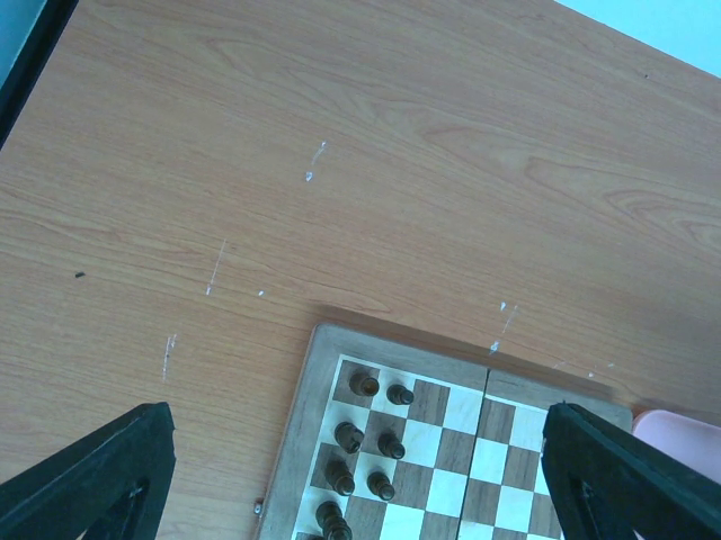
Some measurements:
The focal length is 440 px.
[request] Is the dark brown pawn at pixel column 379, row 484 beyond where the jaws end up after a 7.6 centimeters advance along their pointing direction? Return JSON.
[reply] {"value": true}
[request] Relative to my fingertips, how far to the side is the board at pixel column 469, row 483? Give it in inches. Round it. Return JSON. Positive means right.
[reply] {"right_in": 3}
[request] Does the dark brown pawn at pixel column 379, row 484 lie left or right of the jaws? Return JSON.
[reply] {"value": "right"}
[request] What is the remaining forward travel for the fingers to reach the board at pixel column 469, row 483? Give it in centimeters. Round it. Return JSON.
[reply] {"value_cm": 16}
